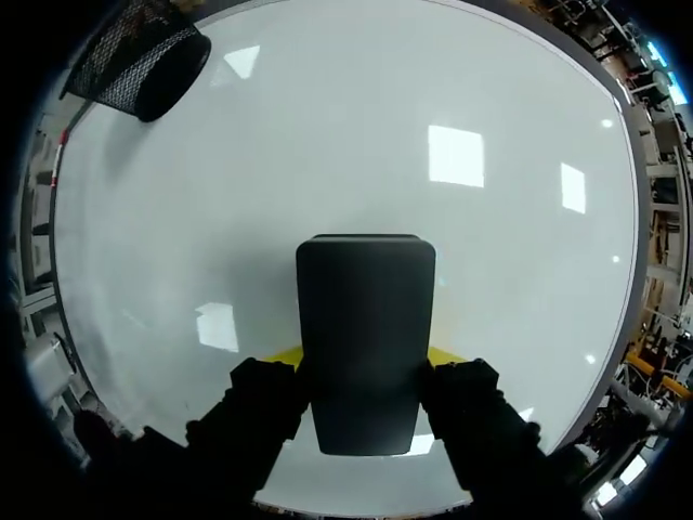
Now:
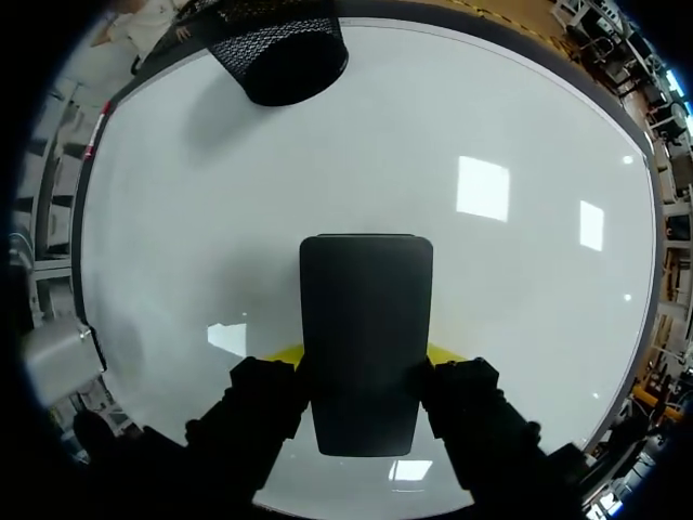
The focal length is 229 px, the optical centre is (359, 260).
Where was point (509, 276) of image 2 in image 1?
hidden
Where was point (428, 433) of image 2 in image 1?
hidden
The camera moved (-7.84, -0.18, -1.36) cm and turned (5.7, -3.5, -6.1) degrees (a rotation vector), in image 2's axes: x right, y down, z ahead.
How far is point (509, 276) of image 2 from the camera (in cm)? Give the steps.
Same point in image 1: hidden, so can't triangulate
Estimated depth ≈ 11.8 cm
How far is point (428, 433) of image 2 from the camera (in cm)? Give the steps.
Same point in image 1: hidden, so can't triangulate
Estimated depth ≈ 12.7 cm
